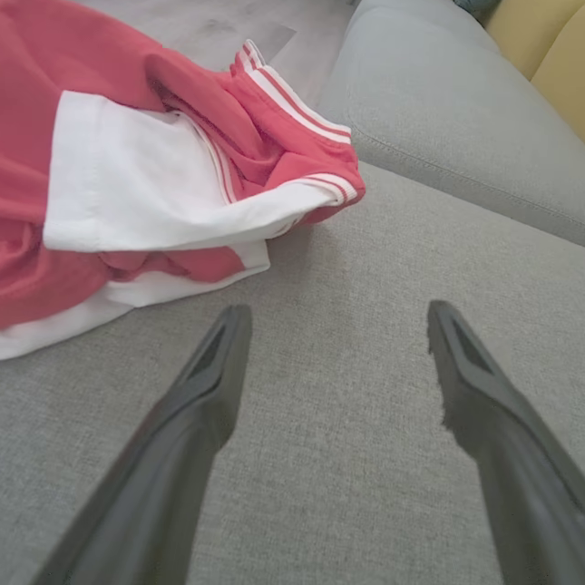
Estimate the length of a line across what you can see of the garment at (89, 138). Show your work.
Actual size ≈ 14.4 cm
Opposite edges: (64, 0), (121, 314)
Size in pixels = sqrt((121 - 64)^2 + (314 - 0)^2) = 319 px
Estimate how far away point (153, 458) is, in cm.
6.5
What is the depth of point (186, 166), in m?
0.207
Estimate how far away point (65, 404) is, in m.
0.169
